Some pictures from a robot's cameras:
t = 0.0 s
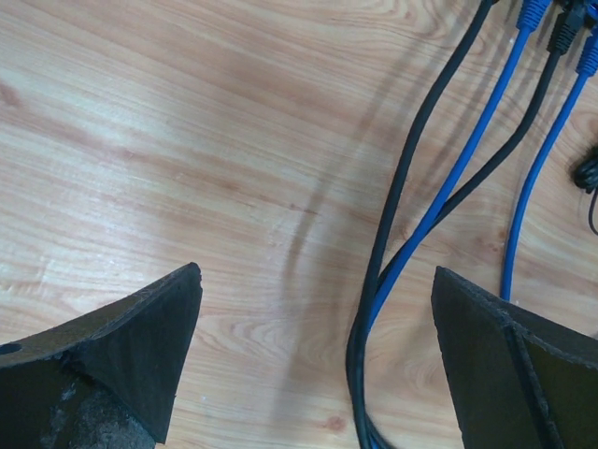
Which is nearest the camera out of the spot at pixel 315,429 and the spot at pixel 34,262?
The spot at pixel 34,262 is the nearer one.

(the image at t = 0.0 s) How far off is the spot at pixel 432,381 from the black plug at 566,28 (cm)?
Around 25.0 centimeters, point to point.

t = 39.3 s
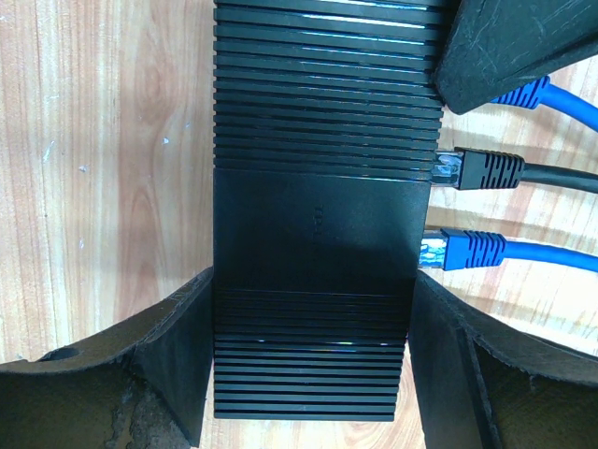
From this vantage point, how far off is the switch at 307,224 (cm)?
Depth: 12.3 centimeters.

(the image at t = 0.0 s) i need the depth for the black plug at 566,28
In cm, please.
Close to 23.6 centimeters.

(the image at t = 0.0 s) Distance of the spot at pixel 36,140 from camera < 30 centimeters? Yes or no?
yes

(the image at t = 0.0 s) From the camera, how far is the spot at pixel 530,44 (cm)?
About 25.2 centimeters.

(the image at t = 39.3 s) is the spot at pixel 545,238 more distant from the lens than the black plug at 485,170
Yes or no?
yes

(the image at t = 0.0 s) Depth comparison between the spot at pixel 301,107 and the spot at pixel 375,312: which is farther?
The spot at pixel 375,312 is the more distant one.

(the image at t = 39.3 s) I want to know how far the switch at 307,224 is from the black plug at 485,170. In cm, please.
Close to 6.1 centimeters.

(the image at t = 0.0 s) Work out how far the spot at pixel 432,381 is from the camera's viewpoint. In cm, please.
The depth is 29.2 centimeters.

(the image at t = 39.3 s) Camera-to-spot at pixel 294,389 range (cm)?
Close to 13.9 centimeters.

